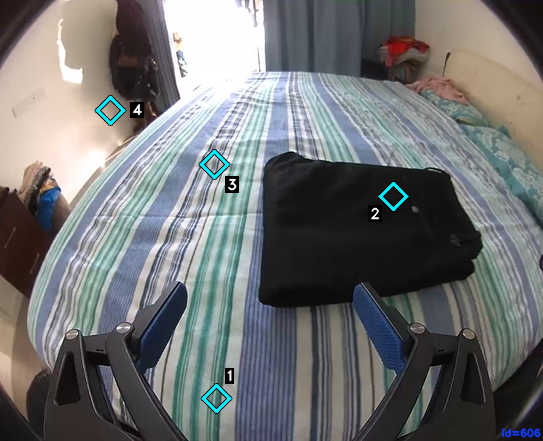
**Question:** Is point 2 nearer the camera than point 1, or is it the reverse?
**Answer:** Point 1 is closer.

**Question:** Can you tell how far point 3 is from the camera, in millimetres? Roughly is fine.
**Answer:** 415 millimetres or so.

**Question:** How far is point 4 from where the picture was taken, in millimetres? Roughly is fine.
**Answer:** It's roughly 1479 millimetres from the lens.

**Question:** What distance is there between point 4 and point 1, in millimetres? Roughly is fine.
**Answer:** ~2504 millimetres

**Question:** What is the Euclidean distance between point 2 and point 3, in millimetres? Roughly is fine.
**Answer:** Just about 341 millimetres.

